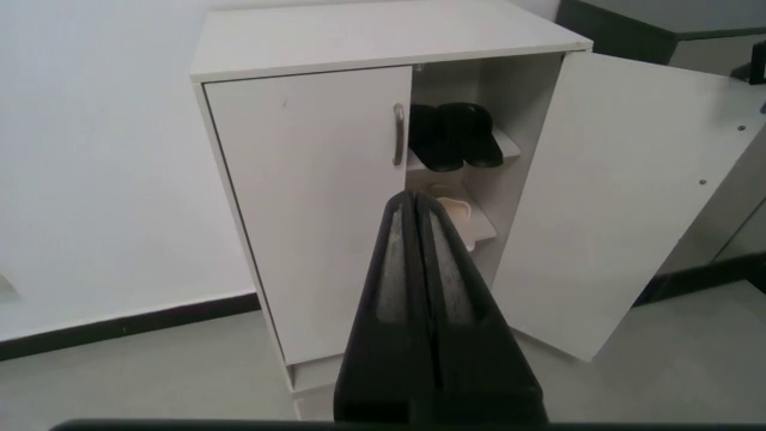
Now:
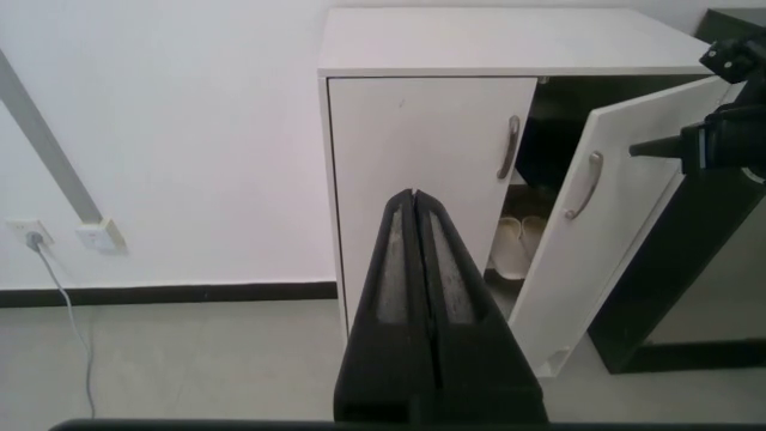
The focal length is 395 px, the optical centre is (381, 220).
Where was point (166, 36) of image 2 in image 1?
[24, 52]
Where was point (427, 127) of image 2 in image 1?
[316, 123]
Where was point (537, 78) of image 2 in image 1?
[412, 66]
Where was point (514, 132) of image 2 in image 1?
[400, 119]
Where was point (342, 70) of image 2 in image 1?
[217, 73]
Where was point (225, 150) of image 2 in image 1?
[119, 170]
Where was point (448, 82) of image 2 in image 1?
[327, 76]
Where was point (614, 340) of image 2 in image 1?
hidden
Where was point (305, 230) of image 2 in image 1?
[224, 244]
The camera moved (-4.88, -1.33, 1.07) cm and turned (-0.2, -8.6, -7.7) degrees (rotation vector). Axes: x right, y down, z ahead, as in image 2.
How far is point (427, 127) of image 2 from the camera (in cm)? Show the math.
In image 1: (316, 123)
Lens distortion: small
Corrected for the turn = (316, 123) rotated by (0.2, 8.6, 7.7) degrees = (389, 119)
Disparity in x = 389 - 427 = -38 px
Pixels from centre = 389 - 381 = 8 px
Depth = (focal length * move right - pixels from centre * move ahead) / disparity = (395 * (-4.88) - 8 * 1.07) / (-38) = (-1927.6 - 8.56) / (-38) = -1936.16 / (-38) = 51.0 cm
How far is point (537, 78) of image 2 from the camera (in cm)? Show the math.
In image 1: (412, 66)
Lens distortion: small
Corrected for the turn = (412, 66) rotated by (0.2, 8.6, 7.7) degrees = (494, 70)
Disparity in x = 494 - 537 = -43 px
Pixels from centre = 494 - 381 = 113 px
Depth = (focal length * move right - pixels from centre * move ahead) / disparity = (395 * (-4.88) - 113 * 1.07) / (-43) = (-1927.6 - 120.91) / (-43) = -2048.51 / (-43) = 47.6 cm
